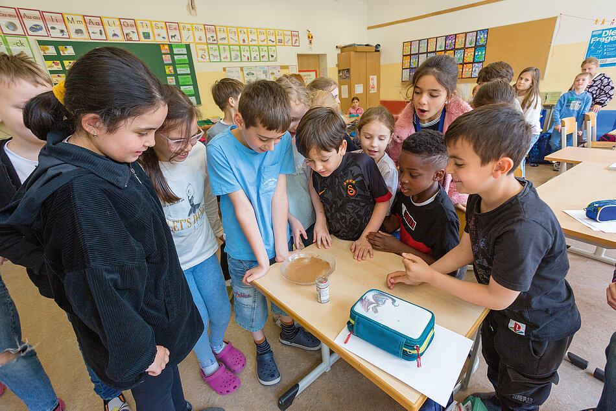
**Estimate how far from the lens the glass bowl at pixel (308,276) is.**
118.3 cm

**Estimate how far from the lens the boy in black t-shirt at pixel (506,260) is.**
86.6 cm

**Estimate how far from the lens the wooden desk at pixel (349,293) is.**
107.5 cm

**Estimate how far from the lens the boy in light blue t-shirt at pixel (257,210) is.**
130.3 cm

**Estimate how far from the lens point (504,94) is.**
164.6 cm

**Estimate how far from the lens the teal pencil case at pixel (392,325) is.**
85.3 cm

